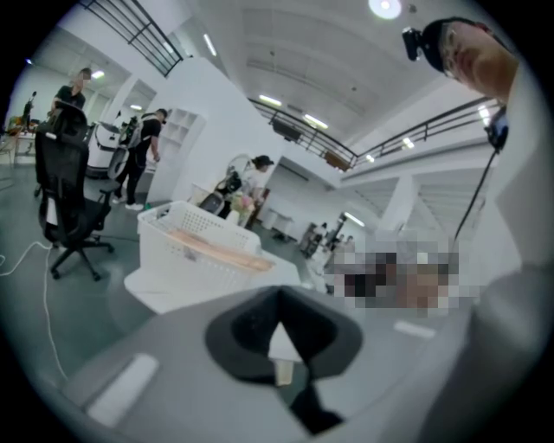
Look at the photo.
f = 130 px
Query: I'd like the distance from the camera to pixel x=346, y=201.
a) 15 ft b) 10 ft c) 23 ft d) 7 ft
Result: a
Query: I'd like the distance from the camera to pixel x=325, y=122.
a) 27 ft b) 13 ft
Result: b
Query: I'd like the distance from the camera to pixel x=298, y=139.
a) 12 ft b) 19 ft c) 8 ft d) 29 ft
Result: a
